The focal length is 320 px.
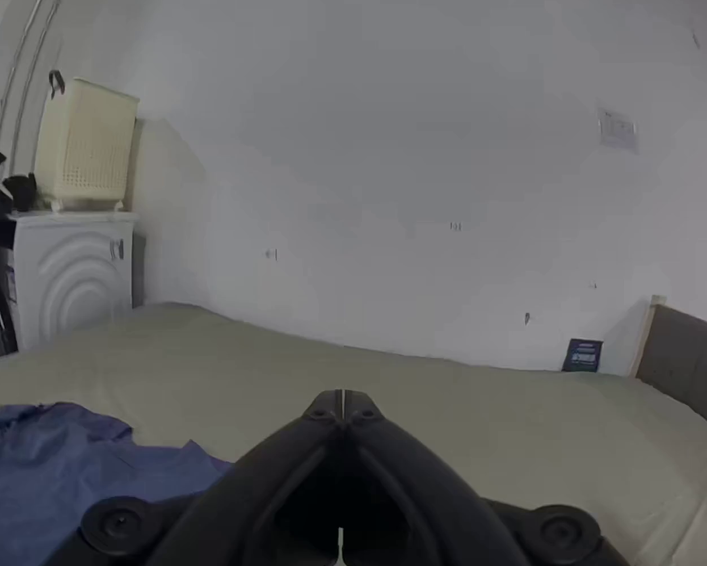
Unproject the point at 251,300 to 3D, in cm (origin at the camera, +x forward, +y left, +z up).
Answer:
(119.6, 39.2, -6.9)

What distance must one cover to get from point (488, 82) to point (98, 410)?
4.739ft

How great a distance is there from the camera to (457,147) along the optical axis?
0.995 m

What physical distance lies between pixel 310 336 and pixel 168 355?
1.770 feet

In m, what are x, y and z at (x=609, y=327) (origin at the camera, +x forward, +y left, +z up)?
(1.014, -1.011, -0.196)

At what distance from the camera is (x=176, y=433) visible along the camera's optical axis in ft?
1.591

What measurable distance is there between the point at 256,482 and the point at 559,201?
1.224 meters

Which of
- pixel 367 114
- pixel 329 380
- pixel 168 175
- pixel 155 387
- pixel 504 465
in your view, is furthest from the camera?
pixel 168 175

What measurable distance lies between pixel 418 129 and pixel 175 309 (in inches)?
44.15

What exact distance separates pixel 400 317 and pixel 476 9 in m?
1.221

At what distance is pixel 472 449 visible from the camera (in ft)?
1.898

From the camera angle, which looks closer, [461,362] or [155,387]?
[155,387]

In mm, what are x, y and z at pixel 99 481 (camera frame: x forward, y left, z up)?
(310, 360, -297)

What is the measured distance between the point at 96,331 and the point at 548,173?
156.6cm

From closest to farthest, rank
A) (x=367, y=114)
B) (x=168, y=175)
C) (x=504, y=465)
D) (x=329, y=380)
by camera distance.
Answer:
(x=504, y=465) → (x=329, y=380) → (x=367, y=114) → (x=168, y=175)

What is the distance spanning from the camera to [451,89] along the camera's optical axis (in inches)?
37.69

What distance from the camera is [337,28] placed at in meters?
0.962

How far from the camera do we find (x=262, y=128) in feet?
3.515

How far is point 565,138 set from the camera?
3.036ft

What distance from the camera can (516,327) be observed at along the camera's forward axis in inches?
42.16

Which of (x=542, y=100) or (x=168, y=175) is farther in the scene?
(x=168, y=175)

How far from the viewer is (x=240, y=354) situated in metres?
0.875

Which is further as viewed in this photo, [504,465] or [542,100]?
[542,100]
